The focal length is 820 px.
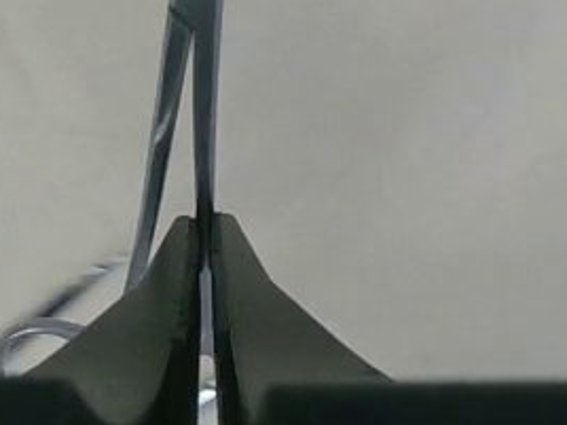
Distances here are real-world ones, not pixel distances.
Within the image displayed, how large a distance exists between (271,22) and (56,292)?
10.3 centimetres

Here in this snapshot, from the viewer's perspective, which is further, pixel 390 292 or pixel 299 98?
pixel 390 292

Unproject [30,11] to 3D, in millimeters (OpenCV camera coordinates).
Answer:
(-70, -55, 216)

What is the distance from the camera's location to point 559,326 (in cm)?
30.0

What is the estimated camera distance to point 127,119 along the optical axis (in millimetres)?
234

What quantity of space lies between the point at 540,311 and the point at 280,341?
0.732ft

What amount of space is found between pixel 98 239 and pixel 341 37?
0.095m

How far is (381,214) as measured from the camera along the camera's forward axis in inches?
10.51

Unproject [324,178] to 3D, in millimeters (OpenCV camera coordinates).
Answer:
(12, -11, 257)

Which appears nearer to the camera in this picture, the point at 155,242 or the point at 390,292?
the point at 155,242

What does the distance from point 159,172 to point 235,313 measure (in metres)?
0.147

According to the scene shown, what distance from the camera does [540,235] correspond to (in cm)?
28.6

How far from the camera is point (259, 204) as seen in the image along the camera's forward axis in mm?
254

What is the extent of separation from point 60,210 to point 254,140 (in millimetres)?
61

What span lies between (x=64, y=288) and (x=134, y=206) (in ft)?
0.108

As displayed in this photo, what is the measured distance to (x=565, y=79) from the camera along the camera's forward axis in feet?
0.885

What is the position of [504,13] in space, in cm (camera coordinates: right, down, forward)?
(6.9, -6.2, 25.6)

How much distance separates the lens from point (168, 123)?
9.26 inches

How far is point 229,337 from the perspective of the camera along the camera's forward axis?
93mm

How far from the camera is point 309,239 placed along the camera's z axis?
0.263 meters
